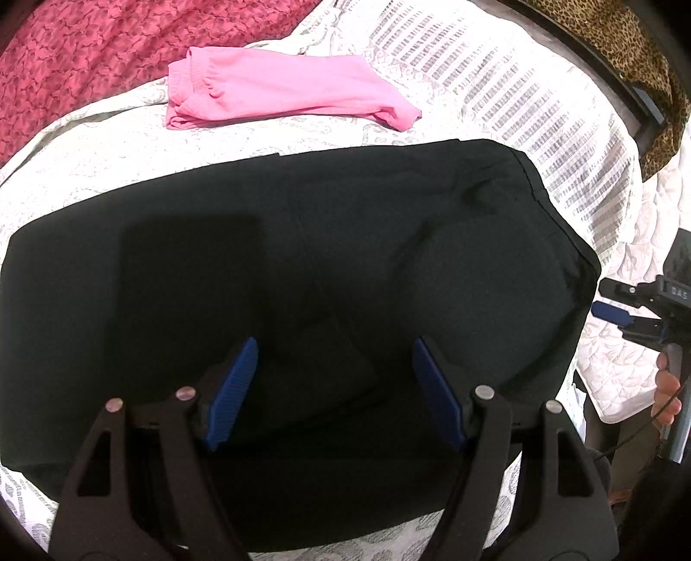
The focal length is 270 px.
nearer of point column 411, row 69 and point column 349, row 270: Point column 349, row 270.
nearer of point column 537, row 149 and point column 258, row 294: Point column 258, row 294.
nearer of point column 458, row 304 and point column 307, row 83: Point column 458, row 304.
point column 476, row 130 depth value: 308mm.
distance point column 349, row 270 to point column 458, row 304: 86mm.
